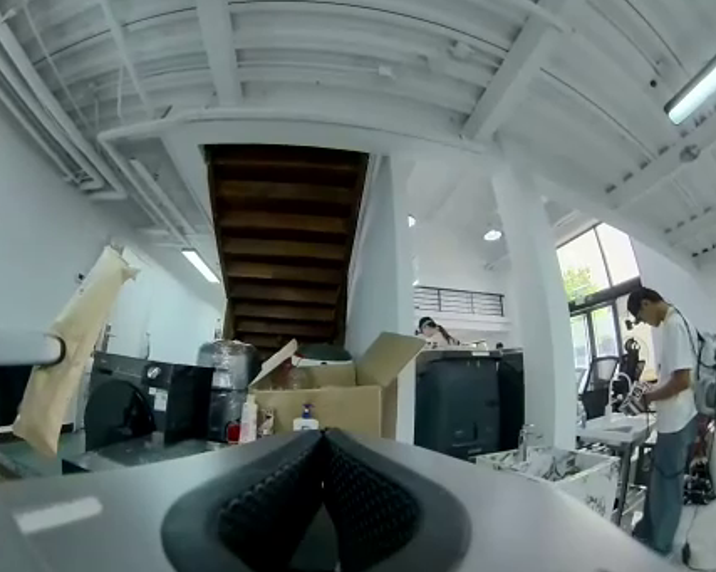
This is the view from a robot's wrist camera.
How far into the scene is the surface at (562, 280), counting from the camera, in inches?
I'd estimate 55.7 inches.

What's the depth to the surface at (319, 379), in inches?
It's 56.6 inches away.

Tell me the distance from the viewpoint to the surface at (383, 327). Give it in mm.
That's 1606 millimeters.

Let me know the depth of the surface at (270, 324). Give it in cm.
About 289.8 centimeters.

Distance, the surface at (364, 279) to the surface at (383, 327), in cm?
75.1 centimeters or so.

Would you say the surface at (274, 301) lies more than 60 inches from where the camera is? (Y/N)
Y

